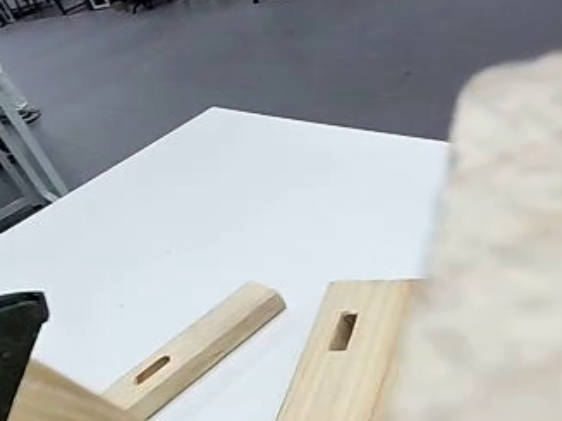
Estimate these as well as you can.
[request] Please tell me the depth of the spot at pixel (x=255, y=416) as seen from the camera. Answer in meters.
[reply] ~0.319 meters
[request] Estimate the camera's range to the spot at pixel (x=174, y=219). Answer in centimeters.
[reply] ~58.5 centimeters
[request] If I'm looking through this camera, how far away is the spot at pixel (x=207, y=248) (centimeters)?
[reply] ~51.1 centimeters
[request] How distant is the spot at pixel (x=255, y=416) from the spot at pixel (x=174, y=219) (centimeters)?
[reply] ~30.9 centimeters
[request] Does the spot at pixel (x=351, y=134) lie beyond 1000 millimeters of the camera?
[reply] no
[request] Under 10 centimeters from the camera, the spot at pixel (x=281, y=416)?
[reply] no
